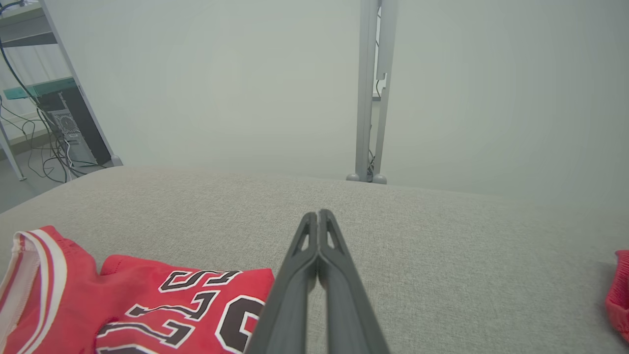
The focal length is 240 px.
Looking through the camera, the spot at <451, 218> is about 29.1 cm away.
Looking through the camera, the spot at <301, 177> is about 41.3 cm away.
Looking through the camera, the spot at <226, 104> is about 67.8 cm away.
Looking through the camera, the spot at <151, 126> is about 79.2 cm away.
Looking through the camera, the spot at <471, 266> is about 22.5 cm away.
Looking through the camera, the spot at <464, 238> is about 25.8 cm away.
